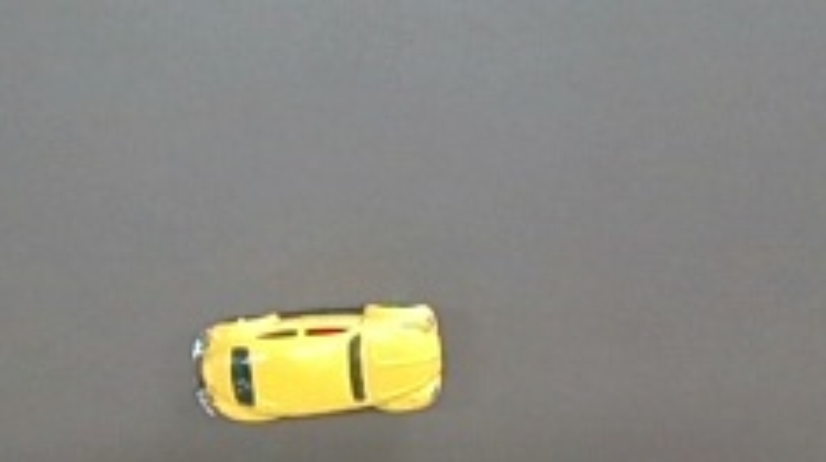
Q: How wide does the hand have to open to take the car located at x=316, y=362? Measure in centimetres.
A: Around 4.5 cm across.
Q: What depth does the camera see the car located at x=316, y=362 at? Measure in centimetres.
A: Estimated at 58.4 cm.
